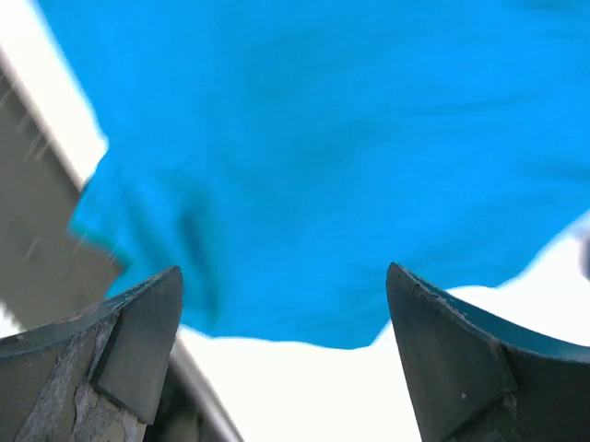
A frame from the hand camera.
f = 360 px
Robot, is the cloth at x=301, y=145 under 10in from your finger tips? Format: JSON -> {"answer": true}
